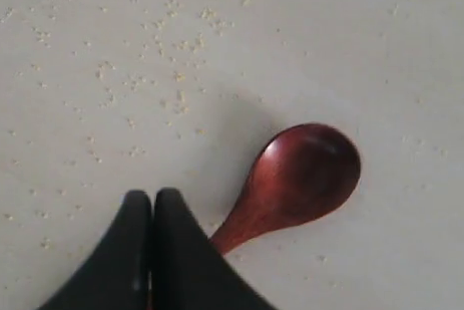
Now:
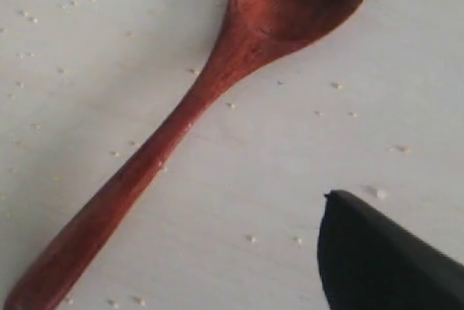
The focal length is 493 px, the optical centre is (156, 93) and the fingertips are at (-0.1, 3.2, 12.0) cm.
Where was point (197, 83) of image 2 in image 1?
[216, 235]
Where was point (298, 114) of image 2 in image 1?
[290, 276]
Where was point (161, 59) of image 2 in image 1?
[190, 211]
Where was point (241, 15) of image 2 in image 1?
[255, 189]
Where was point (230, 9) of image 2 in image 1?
[248, 183]
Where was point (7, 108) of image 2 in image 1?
[65, 224]
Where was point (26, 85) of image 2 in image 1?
[83, 209]
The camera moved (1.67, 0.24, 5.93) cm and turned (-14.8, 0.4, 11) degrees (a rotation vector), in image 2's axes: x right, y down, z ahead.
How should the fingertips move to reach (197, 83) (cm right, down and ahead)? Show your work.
Match in image 1: (216, 235)
Lens distortion: small
Corrected for the turn = (216, 235) rotated by (14.8, -0.4, -11) degrees = (223, 92)
Disparity in x = 223 - 197 = 26 px
Pixels from centre = 223 - 156 = 67 px
Depth = (focal length × move right - pixels from centre × move ahead) / disparity = (493 × 1.67 - 67 × 5.93) / 26 = (823.31 - 397.31) / 26 = 426 / 26 = 16.4 cm
Right of the camera = (x - centre x) × depth / focal length = (197 - 156) × 16.4 / 493 = 1.4 cm
Down from the camera = (y - centre y) × depth / focal length = (83 - 93) × 16.4 / 493 = -0.3 cm
Offset = (right, down, depth) - fingertips = (1.4, -0.3, 16.4) - (-0.1, 3.2, 12.0) = (1.5, -3.5, 4.4) cm
Between the fingers? no
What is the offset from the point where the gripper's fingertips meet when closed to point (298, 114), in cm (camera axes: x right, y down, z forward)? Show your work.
Match in image 1: (290, 276)
Lens distortion: small
Corrected for the turn = (290, 276) rotated by (14.8, -0.4, -11) degrees = (298, 115)
Disparity in y = 115 - 114 = 1 px, too small to triangulate
Estimated depth ≈ 17.6 cm
Right of the camera = (x - centre x) × depth / focal length = (298 - 156) × 17.6 / 493 = 5.1 cm
Down from the camera = (y - centre y) × depth / focal length = (114 - 93) × 17.6 / 493 = 0.7 cm
Offset = (right, down, depth) - fingertips = (5.1, 0.7, 17.6) - (-0.1, 3.2, 12.0) = (5.2, -2.5, 5.6) cm
Between the fingers? no
